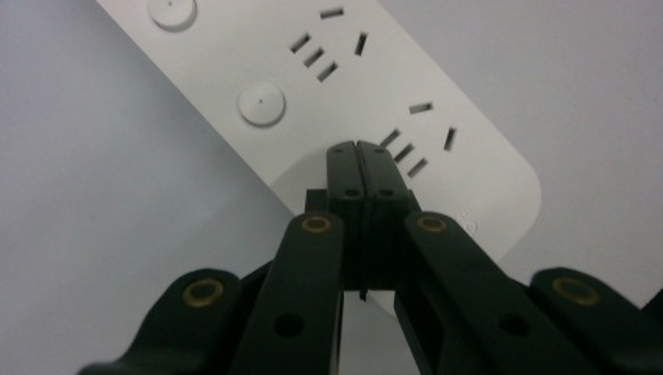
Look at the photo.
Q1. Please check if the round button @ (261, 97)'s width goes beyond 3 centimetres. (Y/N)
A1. N.

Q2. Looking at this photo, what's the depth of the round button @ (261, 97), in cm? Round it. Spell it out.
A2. Eleven centimetres.

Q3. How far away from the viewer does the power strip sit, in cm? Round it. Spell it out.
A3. Eleven centimetres.

